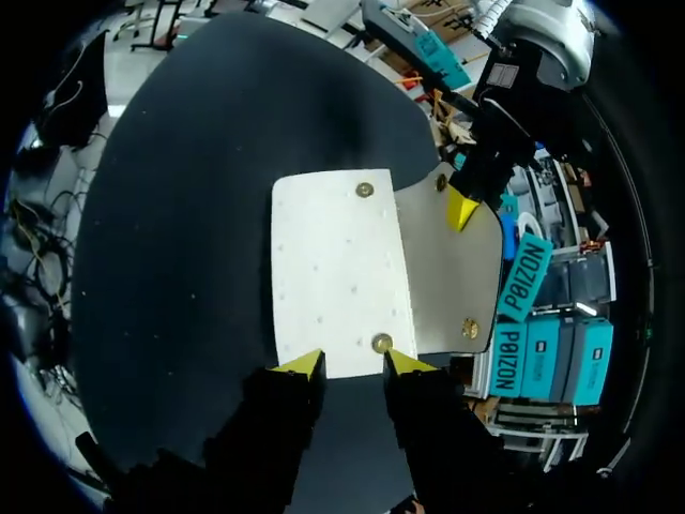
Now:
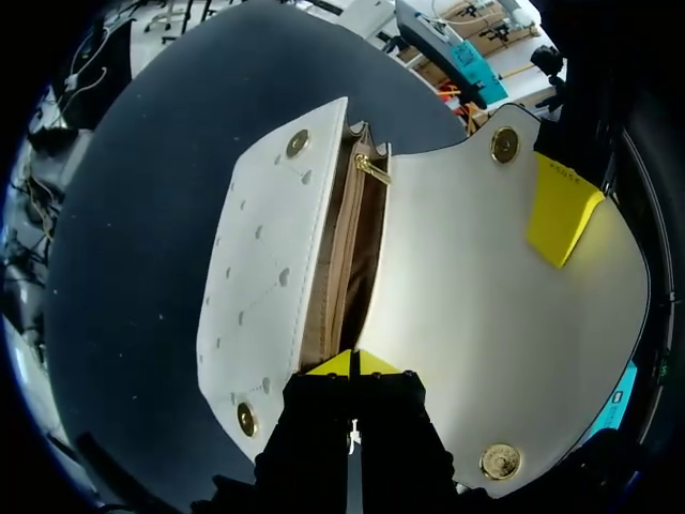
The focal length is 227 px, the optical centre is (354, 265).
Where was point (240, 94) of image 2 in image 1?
[234, 109]
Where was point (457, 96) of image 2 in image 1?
[421, 83]
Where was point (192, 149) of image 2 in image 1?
[202, 159]
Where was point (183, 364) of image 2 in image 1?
[213, 335]
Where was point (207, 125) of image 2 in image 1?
[211, 138]
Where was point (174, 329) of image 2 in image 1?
[204, 306]
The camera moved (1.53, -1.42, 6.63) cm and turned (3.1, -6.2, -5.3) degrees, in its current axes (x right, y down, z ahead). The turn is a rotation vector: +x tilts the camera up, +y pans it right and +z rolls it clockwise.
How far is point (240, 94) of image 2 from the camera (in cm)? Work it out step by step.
Match in image 1: (234, 109)
Lens distortion: too large to triangulate
Depth ≈ 18.4 cm
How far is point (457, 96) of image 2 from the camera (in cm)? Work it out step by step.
Match in image 1: (421, 83)
Lens distortion: too large to triangulate
Depth ≈ 96.5 cm
